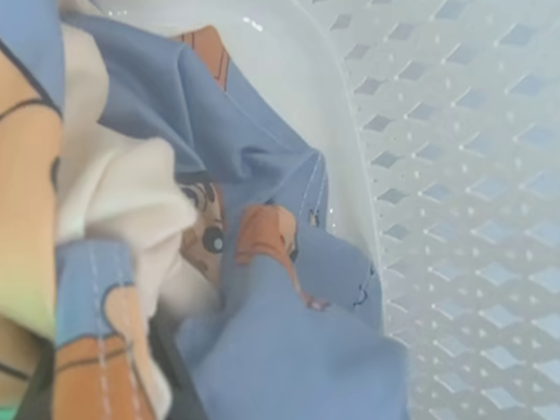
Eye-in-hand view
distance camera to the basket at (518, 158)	152 millimeters
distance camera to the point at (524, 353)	164 millimeters
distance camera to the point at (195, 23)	154 millimeters
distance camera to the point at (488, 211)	163 millimeters
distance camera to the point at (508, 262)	163 millimeters
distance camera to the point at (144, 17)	144 millimeters
